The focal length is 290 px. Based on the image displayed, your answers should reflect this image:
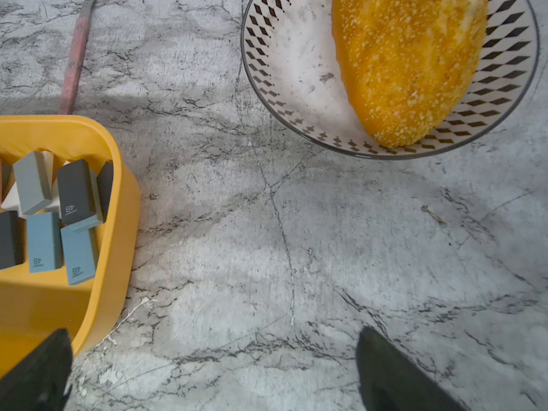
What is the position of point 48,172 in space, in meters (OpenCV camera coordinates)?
(-0.196, -0.026, 0.221)

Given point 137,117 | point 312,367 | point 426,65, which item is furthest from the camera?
point 137,117

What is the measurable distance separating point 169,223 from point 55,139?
0.370ft

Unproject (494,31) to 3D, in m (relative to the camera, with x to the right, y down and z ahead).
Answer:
(0.161, -0.123, 0.250)

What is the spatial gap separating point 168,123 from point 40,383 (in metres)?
0.22

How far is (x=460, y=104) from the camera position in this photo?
0.795ft

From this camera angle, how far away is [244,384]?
20.9 centimetres

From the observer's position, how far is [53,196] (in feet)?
0.73

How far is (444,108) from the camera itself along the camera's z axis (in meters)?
0.21

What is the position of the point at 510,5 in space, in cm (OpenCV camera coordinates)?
(16.9, -13.8, 24.4)

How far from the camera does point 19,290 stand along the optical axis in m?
0.21

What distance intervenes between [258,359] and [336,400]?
0.05m

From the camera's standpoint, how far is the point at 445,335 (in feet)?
0.72

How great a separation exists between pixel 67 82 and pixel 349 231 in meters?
0.30

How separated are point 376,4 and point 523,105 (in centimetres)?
14.4

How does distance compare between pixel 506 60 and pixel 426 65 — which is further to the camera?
pixel 506 60

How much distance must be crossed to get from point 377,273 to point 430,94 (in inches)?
4.49

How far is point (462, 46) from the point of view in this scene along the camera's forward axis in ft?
0.64

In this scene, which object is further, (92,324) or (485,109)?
(485,109)

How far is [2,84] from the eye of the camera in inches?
10.66

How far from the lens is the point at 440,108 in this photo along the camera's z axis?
0.21 metres

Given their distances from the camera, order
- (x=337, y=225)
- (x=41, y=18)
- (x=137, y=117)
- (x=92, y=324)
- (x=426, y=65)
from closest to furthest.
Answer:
(x=92, y=324) → (x=426, y=65) → (x=337, y=225) → (x=137, y=117) → (x=41, y=18)

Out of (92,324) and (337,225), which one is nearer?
(92,324)
